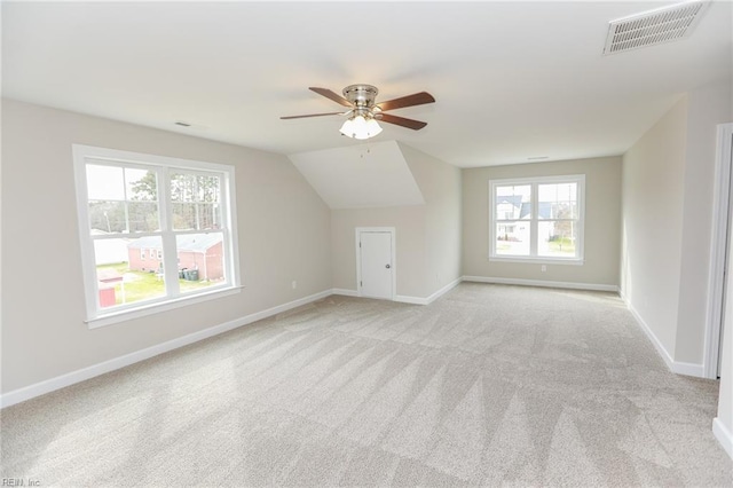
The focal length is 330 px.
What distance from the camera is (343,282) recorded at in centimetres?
643

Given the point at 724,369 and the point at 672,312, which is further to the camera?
the point at 672,312

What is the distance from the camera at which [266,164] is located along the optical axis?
5004mm

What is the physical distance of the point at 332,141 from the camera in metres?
4.39

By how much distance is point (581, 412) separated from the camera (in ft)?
8.20

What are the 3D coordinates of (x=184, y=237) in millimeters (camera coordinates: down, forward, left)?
(-77, 4098, 2228)

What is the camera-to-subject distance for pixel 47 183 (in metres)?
2.94

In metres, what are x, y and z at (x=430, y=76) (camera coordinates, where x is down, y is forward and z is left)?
(-1.22, 2.43, -0.46)

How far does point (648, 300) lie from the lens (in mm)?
3990

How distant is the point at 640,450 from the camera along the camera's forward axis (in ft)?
6.86

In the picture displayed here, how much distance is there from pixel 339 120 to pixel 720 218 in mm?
3478

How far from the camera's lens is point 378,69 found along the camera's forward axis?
2.30m

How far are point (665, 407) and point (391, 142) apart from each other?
3727mm

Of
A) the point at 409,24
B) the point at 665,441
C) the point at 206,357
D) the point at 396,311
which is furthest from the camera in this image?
the point at 396,311

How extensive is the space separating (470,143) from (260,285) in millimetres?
3672

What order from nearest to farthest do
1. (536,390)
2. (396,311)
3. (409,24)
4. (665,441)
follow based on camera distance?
(409,24) → (665,441) → (536,390) → (396,311)

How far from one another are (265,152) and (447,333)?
3637 millimetres

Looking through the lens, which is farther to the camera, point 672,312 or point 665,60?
point 672,312

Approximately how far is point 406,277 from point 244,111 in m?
3.67

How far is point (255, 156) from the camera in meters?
4.84

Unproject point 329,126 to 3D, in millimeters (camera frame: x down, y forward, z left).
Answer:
(-1281, 3643, 406)

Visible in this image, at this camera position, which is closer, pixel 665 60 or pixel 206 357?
pixel 665 60

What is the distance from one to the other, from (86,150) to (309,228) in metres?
3.26
